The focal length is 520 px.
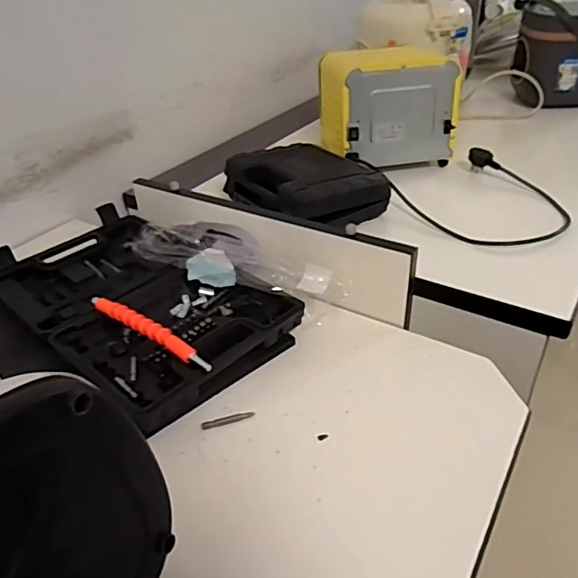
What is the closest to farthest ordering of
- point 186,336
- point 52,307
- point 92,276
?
1. point 186,336
2. point 52,307
3. point 92,276

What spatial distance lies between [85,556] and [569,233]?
0.653 m

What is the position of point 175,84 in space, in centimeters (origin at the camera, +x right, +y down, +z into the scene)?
(-19.9, -36.1, 91.3)

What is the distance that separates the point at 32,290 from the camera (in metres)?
0.593

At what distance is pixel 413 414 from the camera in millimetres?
461

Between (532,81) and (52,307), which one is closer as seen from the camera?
(52,307)

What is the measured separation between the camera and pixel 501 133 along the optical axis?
1.055m

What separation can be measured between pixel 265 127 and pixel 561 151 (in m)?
0.622

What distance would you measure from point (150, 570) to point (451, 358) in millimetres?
337

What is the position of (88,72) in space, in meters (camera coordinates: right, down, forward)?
(-0.305, -0.328, 0.788)

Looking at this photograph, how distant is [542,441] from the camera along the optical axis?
46.32 inches

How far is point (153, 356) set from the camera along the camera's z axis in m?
0.489

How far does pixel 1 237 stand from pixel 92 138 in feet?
0.670

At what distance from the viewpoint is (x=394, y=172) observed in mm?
928

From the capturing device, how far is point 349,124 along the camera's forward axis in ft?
2.646

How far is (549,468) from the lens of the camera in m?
1.150

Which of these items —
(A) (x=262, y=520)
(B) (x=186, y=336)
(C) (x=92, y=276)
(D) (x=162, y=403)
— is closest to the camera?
(A) (x=262, y=520)

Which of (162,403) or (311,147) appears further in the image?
(311,147)

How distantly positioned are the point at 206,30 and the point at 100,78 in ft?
0.882

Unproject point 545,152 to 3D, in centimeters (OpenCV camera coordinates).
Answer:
(52.6, -28.1, 106.3)

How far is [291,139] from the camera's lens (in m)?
1.107

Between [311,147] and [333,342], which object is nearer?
[333,342]

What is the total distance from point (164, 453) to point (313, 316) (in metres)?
0.222
